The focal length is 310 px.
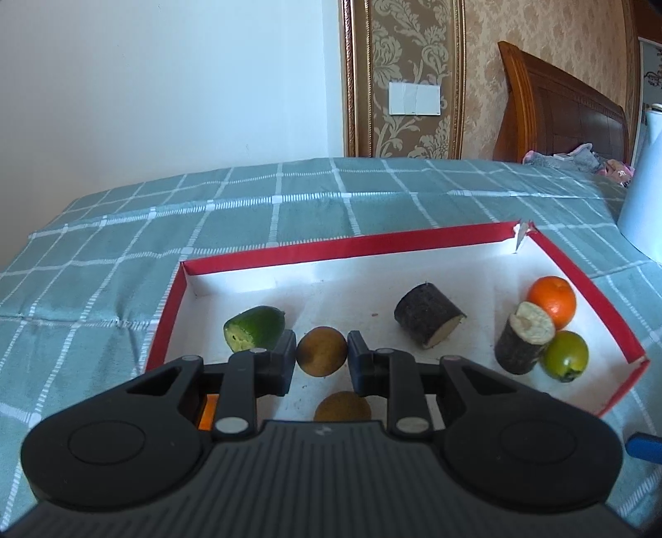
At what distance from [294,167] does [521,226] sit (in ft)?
1.20

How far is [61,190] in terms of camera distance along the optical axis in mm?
579

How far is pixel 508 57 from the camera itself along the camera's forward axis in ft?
2.43

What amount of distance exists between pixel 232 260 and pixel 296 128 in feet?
2.03

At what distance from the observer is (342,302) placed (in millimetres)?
226

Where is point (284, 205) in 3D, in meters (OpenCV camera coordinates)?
(-0.048, -0.071, 0.380)

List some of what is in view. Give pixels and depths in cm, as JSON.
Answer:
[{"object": "red tray", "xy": [374, 244], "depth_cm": 24.4}]

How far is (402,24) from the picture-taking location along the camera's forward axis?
59.6 centimetres

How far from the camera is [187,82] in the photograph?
1.927 feet

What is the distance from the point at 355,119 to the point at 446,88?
12.54 inches

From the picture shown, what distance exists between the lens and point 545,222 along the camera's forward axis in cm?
33.3

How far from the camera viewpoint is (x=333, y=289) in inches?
9.36

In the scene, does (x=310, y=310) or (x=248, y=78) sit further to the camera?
(x=248, y=78)

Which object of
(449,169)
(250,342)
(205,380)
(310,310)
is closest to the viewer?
(205,380)

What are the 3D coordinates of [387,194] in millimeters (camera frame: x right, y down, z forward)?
(85, -90, 397)

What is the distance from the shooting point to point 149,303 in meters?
0.23

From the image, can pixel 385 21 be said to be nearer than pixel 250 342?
No

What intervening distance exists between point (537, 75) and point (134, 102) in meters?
1.31
